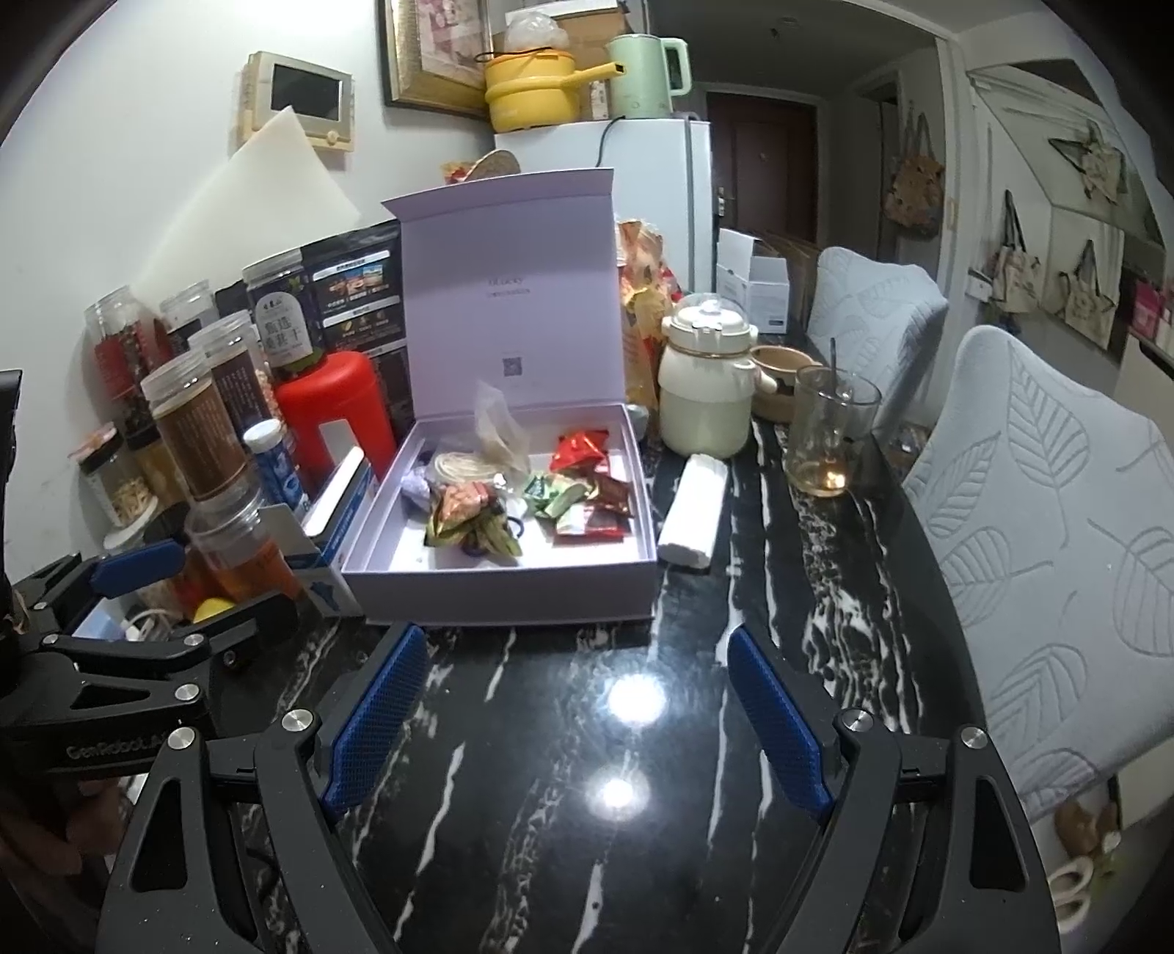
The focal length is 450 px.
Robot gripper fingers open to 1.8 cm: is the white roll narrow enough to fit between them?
Nope
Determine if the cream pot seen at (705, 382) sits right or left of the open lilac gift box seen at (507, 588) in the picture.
Right
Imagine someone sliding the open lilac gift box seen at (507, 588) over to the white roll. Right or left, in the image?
Right
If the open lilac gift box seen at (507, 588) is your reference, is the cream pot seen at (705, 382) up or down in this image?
Up
